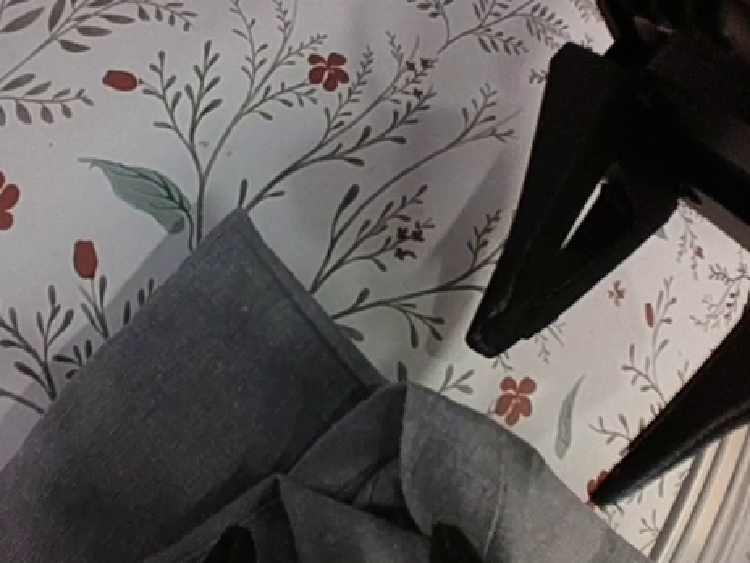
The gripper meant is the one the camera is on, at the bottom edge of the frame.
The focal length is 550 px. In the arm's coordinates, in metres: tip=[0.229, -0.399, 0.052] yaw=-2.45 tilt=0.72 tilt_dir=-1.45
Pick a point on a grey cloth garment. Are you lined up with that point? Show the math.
Grey cloth garment: at (228, 410)
Where the gripper would land, going straight down: (321, 533)
Error right in the picture ≈ -0.013 m
Error up in the picture ≈ 0.024 m
Picture right, in the arm's axes = (cos(yaw), sin(yaw)) = (cos(-2.45), sin(-2.45)) = (-0.770, -0.638)
Picture up, in the arm's axes = (-sin(yaw), cos(yaw)) = (0.638, -0.770)
Move = error right × picture right + error up × picture up = -0.013 × (-0.770, -0.638) + 0.024 × (0.638, -0.770) = (0.025, -0.010) m
Goal = tip + move = (0.229, -0.399) + (0.025, -0.010) = (0.254, -0.409) m
Length of the move = √(0.025² + (-0.010)²) = 0.027 m
Lined up (within 0.02 m)? 0.027 ≥ 0.02, so no
